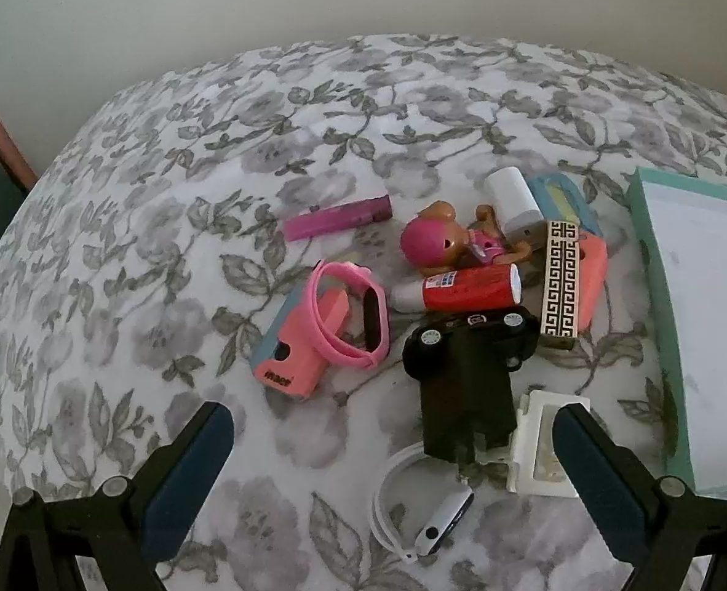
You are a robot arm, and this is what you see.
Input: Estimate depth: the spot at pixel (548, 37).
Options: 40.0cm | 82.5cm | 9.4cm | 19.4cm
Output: 40.0cm
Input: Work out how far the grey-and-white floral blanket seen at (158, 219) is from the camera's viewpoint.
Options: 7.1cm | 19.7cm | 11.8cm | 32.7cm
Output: 32.7cm
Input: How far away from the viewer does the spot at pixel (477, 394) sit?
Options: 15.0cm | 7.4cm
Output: 15.0cm
